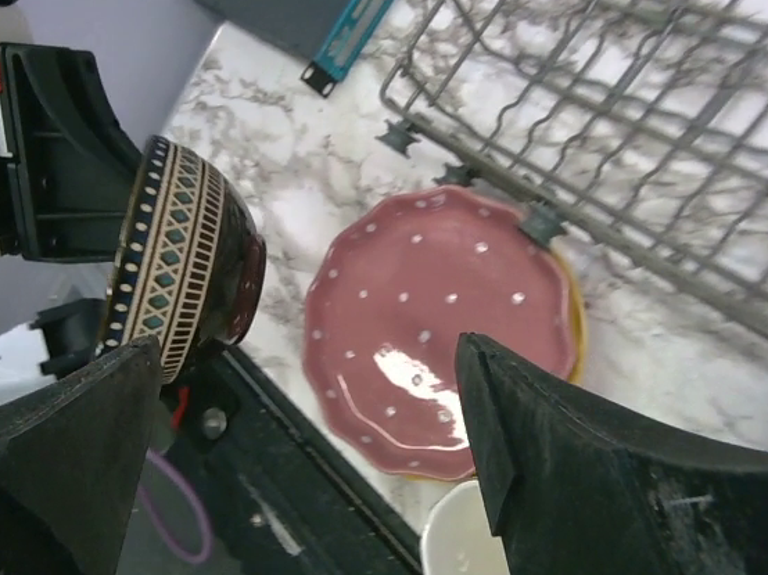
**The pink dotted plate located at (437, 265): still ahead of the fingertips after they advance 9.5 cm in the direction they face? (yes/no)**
yes

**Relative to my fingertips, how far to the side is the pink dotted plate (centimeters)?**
8.0 cm to the right

